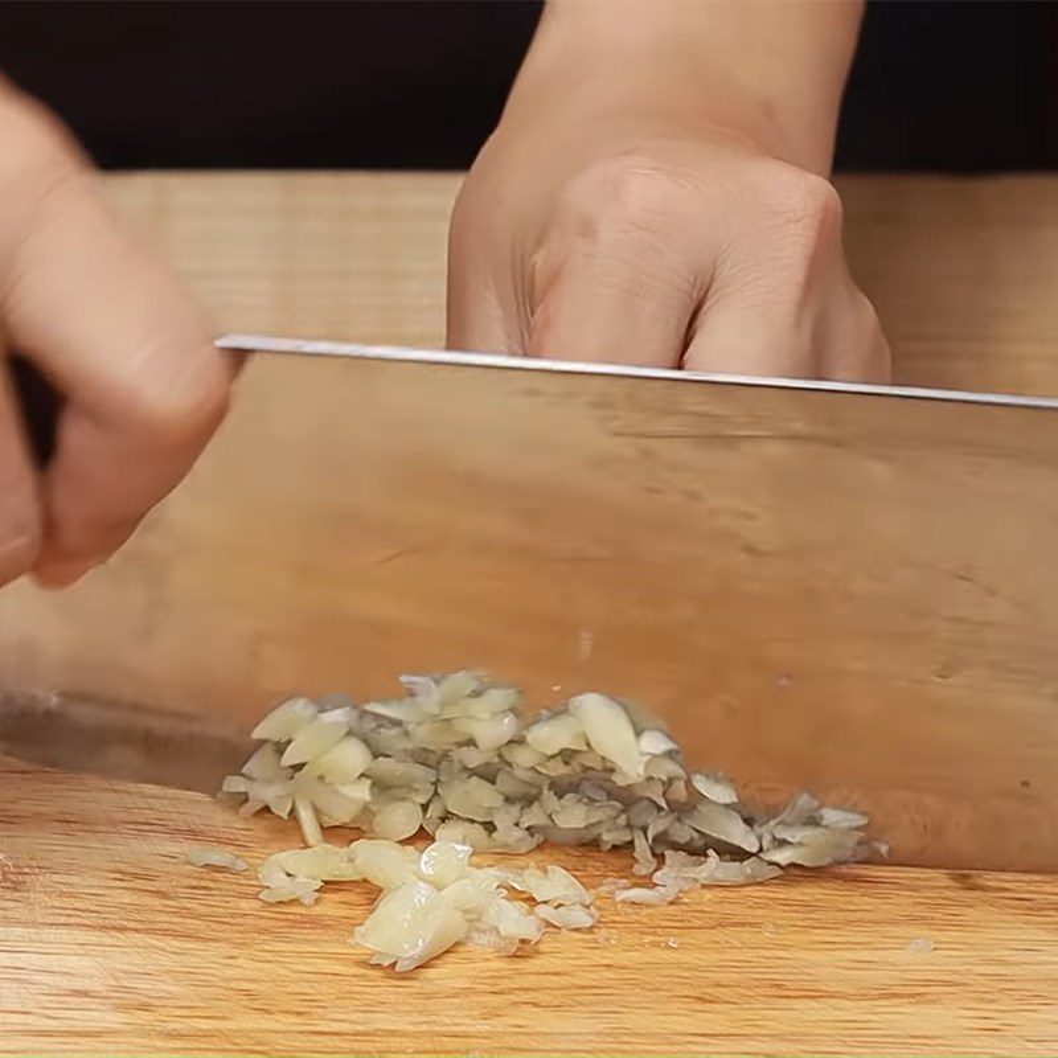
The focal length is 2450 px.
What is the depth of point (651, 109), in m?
0.473
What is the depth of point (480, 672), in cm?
43.9
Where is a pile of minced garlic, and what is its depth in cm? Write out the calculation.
Location: (500, 810)
Opposite edges: (225, 794), (860, 831)
Span in the image = √((860 - 225)² + (831 - 794)²) = 636 px
Actual span ≈ 11.3 cm
Distance from the camera = focal length × actual span / span in the image = 2450 × 11.3 / 636 = 43.5 cm
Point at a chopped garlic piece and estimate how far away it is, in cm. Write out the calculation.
Location: (411, 925)
Opposite edges: (353, 938), (460, 914)
Span in the image = √((460 - 353)² + (938 - 914)²) = 110 px
Actual span ≈ 1.8 cm
Distance from the camera = focal length × actual span / span in the image = 2450 × 1.8 / 110 = 40.1 cm
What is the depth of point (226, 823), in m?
0.440
